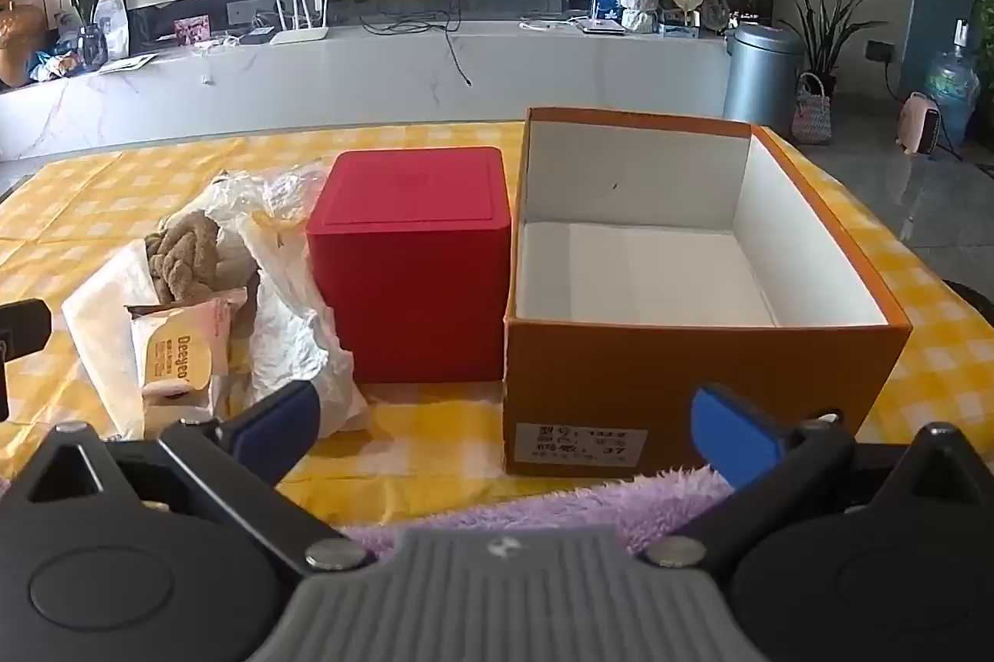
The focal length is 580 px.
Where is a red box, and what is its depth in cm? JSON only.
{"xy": [407, 233], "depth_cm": 31.0}
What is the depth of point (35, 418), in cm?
30.3
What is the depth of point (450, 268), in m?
0.324
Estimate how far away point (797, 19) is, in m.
1.978
